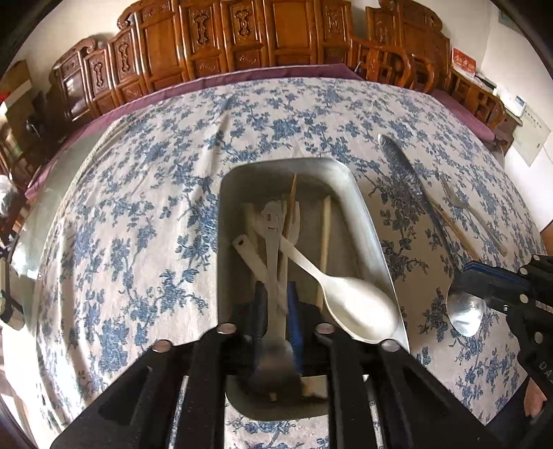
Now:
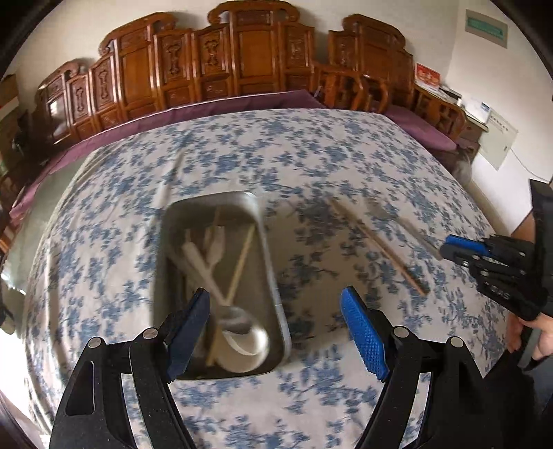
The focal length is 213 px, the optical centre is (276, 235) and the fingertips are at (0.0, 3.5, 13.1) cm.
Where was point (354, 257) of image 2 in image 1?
[439, 246]
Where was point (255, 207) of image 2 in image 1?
[344, 177]
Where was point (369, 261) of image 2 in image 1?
[452, 252]
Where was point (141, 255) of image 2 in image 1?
[184, 236]
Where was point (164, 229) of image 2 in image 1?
[222, 200]
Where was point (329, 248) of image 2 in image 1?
[415, 235]
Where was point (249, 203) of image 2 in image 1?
[335, 172]
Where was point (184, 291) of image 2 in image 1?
[249, 280]
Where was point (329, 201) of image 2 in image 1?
[407, 180]
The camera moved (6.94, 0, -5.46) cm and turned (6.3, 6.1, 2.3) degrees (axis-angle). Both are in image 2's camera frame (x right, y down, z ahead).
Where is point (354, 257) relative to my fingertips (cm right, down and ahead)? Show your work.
Same point in image 1: (439, 246)
Lens distortion: too large to triangulate
Estimated depth ≈ 27.1 cm
Right of the camera ≈ 10.5 cm
Down from the camera ≈ 3.0 cm
From the fingertips = (right, down, depth) - fingertips = (10.5, 3.0, 27.1) - (0.0, 3.5, 13.1) = (10.5, -0.5, 14.0) cm
Between the fingers? no
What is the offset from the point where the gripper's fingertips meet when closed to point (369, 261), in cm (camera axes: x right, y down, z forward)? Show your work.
Same point in image 1: (452, 252)
Lens distortion: too large to triangulate
Estimated depth ≈ 26.7 cm
Right of the camera ≈ 12.6 cm
Down from the camera ≈ 3.5 cm
From the fingertips = (right, down, depth) - fingertips = (12.6, 3.5, 26.7) - (0.0, 3.5, 13.1) = (12.6, 0.0, 13.6) cm
Between the fingers? no
